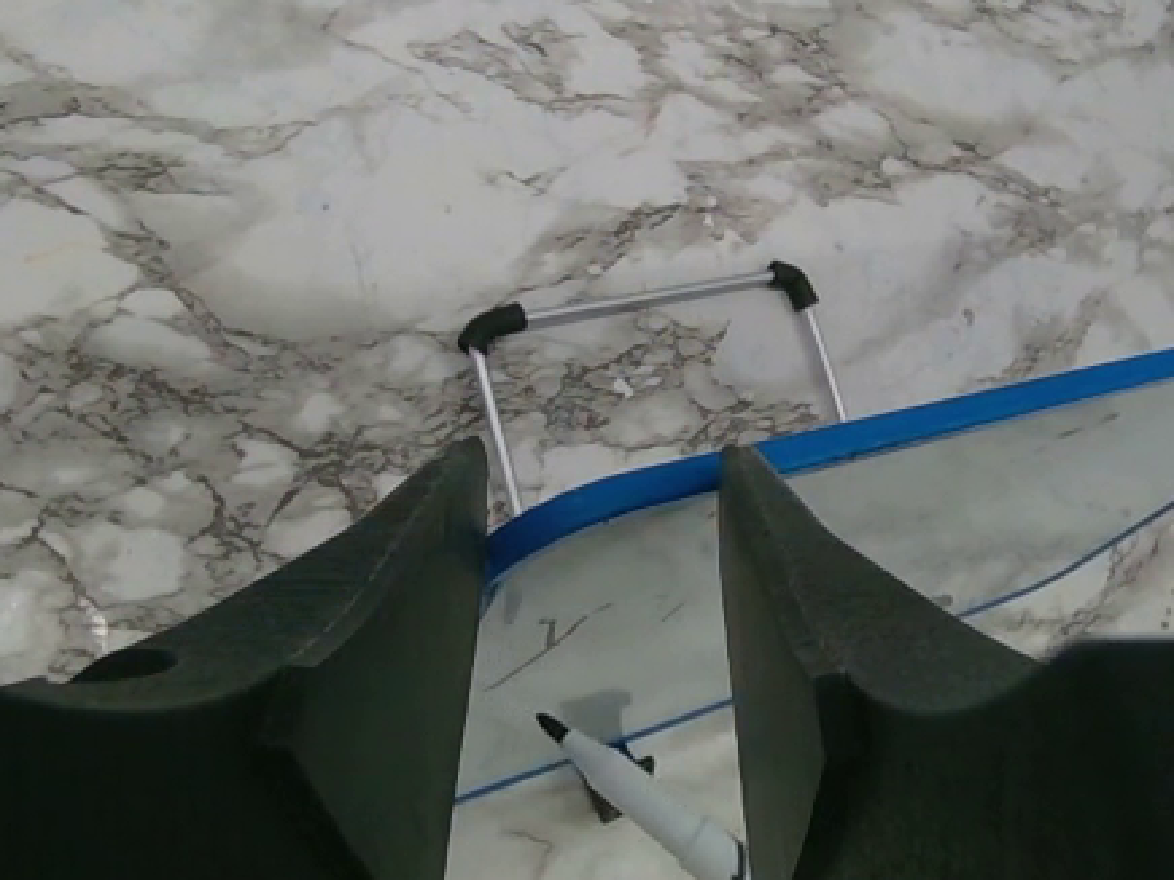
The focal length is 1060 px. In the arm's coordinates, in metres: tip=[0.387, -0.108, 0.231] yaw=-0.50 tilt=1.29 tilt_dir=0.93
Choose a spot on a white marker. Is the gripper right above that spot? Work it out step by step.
White marker: at (690, 835)
Where the gripper would land: (600, 470)
Offset right in the image: about 0.042 m
Offset up in the image: about -0.051 m
Image right, in the arm's axes = (cos(yaw), sin(yaw)) = (cos(-0.50), sin(-0.50)) = (0.878, -0.479)
Image up, in the arm's axes = (-sin(yaw), cos(yaw)) = (0.479, 0.878)
Move = offset right * image right + offset up * image up = 0.042 * (0.878, -0.479) + (-0.051) * (0.479, 0.878) = (0.012, -0.065) m
Target = tip + move = (0.387, -0.108) + (0.012, -0.065) = (0.399, -0.173) m
Length of the move = sqrt(0.012^2 + (-0.065)^2) = 0.066 m
Lined up (within 0.02 m)? 0.066 >= 0.02, so no
